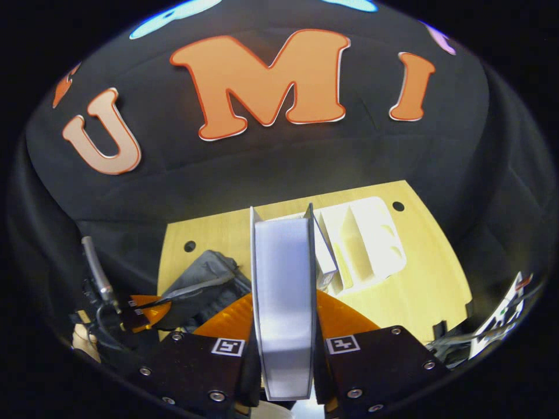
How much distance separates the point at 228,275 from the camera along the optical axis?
50.8 cm

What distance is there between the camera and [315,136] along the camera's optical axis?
454 mm

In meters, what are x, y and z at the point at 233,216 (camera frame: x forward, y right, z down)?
(0.729, -0.181, 0.030)

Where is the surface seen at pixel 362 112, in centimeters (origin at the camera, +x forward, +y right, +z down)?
(38.9, 21.4, -28.8)

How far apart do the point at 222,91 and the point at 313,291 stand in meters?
0.404

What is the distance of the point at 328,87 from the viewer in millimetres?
319

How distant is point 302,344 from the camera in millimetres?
86

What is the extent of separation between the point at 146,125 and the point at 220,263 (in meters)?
0.498

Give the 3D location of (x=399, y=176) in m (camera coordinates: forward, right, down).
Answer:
(0.701, 0.536, -0.170)

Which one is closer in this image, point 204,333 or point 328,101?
point 204,333

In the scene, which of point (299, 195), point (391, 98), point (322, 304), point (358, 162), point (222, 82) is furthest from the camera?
point (299, 195)

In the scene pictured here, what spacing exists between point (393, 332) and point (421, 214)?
791 millimetres

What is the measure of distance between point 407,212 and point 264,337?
776 mm

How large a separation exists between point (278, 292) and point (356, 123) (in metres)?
0.499

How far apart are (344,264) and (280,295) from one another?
20.44 inches

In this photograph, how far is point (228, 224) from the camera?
27.82 inches

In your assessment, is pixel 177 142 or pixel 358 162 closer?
pixel 177 142

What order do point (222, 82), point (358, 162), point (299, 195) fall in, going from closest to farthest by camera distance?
point (222, 82), point (358, 162), point (299, 195)

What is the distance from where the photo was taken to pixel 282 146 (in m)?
0.470

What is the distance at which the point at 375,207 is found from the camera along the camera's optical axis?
474 millimetres

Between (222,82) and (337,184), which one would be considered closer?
(222,82)

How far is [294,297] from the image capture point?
0.327ft

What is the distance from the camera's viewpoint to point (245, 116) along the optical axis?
0.365 meters
